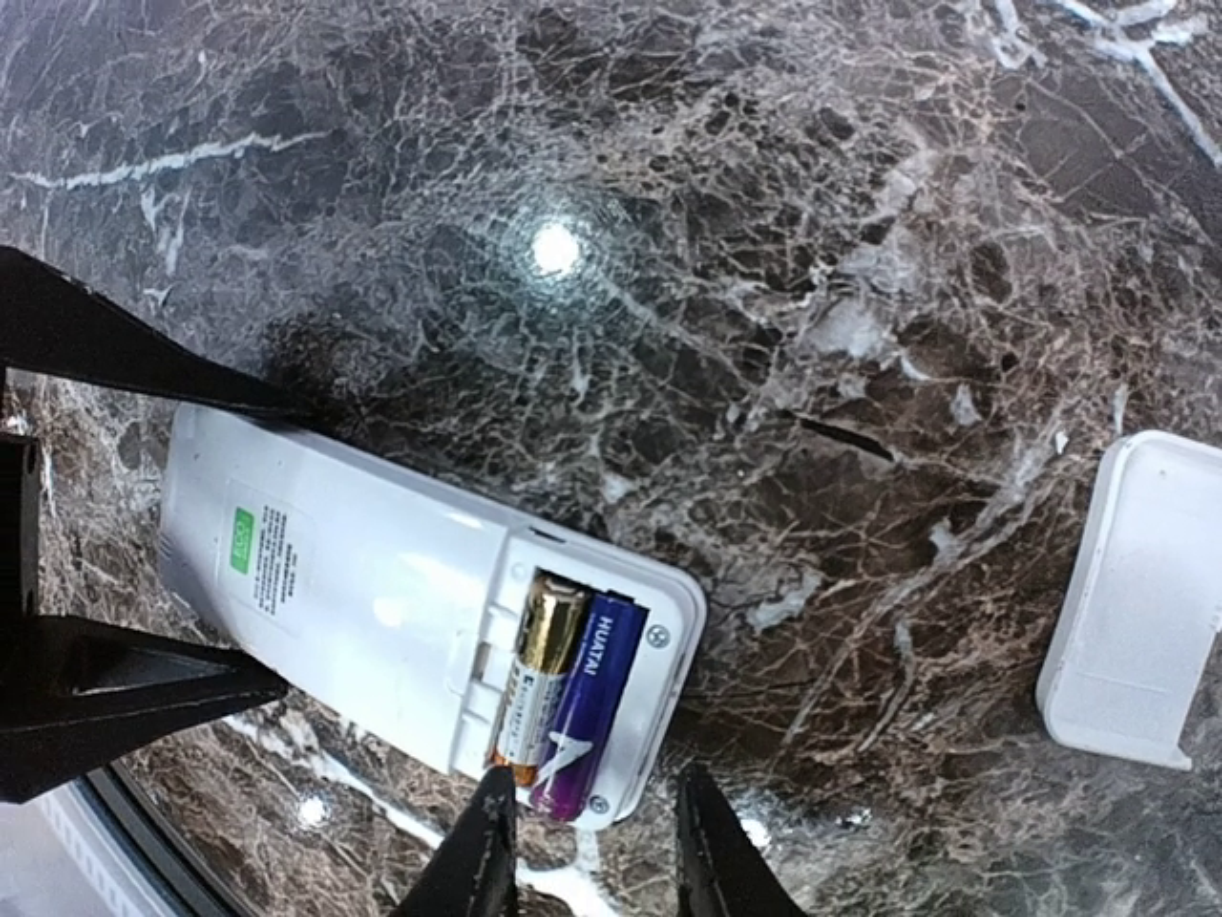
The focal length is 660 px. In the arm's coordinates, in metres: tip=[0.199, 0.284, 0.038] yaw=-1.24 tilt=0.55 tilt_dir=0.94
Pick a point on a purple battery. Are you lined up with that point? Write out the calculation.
Purple battery: at (583, 721)
Spot straight below the gripper: (625, 751)
Offset right in the picture ≈ -0.007 m
Offset up in the picture ≈ 0.007 m
Picture right, in the arm's axes = (cos(yaw), sin(yaw)) = (cos(-1.24), sin(-1.24)) = (0.325, -0.946)
Picture up, in the arm's axes = (-sin(yaw), cos(yaw)) = (0.946, 0.325)
Move = offset right · picture right + offset up · picture up = -0.007 · (0.325, -0.946) + 0.007 · (0.946, 0.325) = (0.004, 0.009) m
New position = tip + move = (0.199, 0.284) + (0.004, 0.009) = (0.203, 0.293) m
Length of the move = √(0.004² + 0.009²) = 0.010 m
Lined up (within 0.02 m)? 0.010 < 0.02, so yes
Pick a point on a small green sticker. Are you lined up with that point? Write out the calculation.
Small green sticker: at (243, 524)
Spot straight below the gripper: (625, 751)
Offset right in the picture ≈ -0.089 m
Offset up in the picture ≈ 0.038 m
Picture right, in the arm's axes = (cos(yaw), sin(yaw)) = (cos(-1.24), sin(-1.24)) = (0.325, -0.946)
Picture up, in the arm's axes = (-sin(yaw), cos(yaw)) = (0.946, 0.325)
Move = offset right · picture right + offset up · picture up = -0.089 · (0.325, -0.946) + 0.038 · (0.946, 0.325) = (0.007, 0.097) m
New position = tip + move = (0.199, 0.284) + (0.007, 0.097) = (0.206, 0.381) m
Length of the move = √(0.007² + 0.097²) = 0.097 m
Lined up (within 0.02 m)? 0.097 ≥ 0.02, so no
